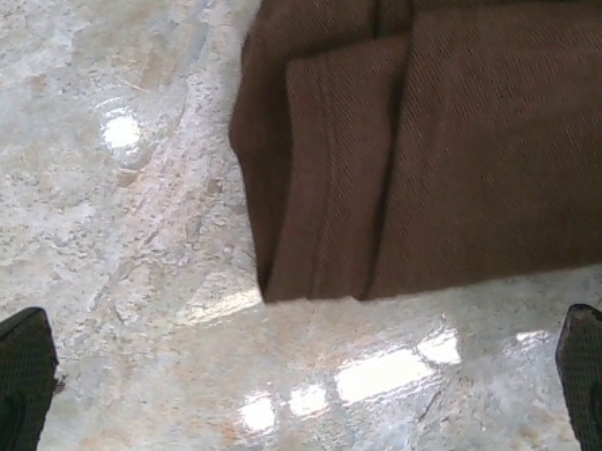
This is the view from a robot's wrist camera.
Relative to my fingers, the brown cloth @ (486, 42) is on my right.
Seen from the wrist camera, the brown cloth sits off the gripper axis vertically, at 2.6 centimeters up.
In this image, the depth of the brown cloth is roughly 17.7 centimeters.
